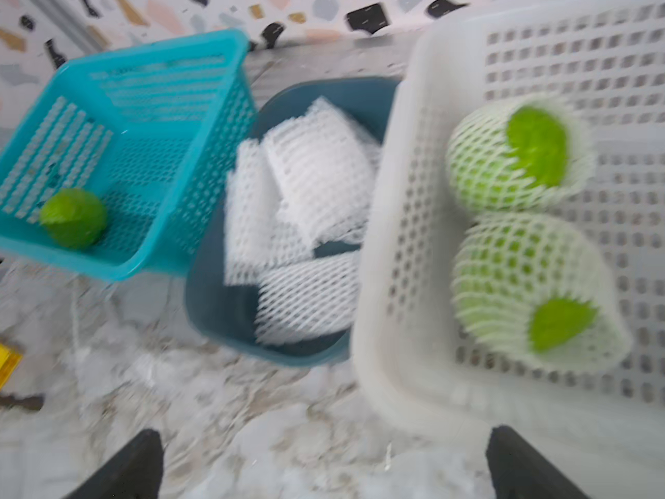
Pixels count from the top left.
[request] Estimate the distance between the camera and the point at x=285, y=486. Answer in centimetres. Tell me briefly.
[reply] It's roughly 27 centimeters from the lens.
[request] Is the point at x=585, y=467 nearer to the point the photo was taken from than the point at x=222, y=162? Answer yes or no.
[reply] yes
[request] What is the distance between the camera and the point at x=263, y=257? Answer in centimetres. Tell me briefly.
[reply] Roughly 30 centimeters from the viewpoint.
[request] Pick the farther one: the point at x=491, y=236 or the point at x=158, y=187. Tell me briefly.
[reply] The point at x=158, y=187 is farther.
